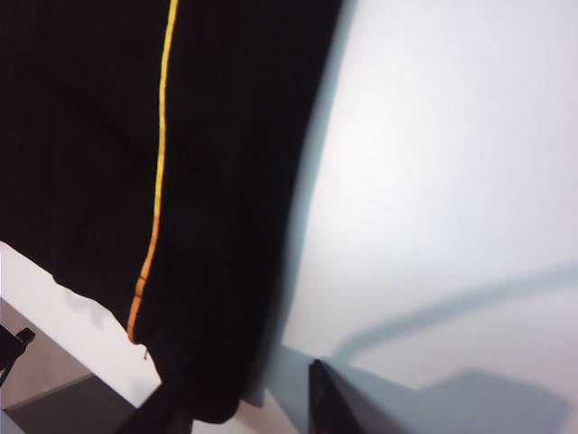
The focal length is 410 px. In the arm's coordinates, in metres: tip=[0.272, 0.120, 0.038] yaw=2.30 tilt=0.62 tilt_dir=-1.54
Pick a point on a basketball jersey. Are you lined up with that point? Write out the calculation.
Basketball jersey: at (81, 136)
Spot straight below the gripper: (289, 348)
Gap right in the image ≈ -0.074 m
Gap up in the image ≈ 0.055 m
Image right, in the arm's axes = (cos(yaw), sin(yaw)) = (cos(2.30), sin(2.30)) = (-0.666, 0.746)
Image up, in the arm's axes = (-sin(yaw), cos(yaw)) = (-0.746, -0.666)
Move = gap right × image right + gap up × image up = -0.074 × (-0.666, 0.746) + 0.055 × (-0.746, -0.666) = (0.008, -0.092) m
Goal = tip + move = (0.272, 0.120) + (0.008, -0.092) = (0.280, 0.028) m
Length of the move = √(0.008² + (-0.092)²) = 0.092 m
Lined up (within 0.02 m)? 0.092 ≥ 0.02, so no
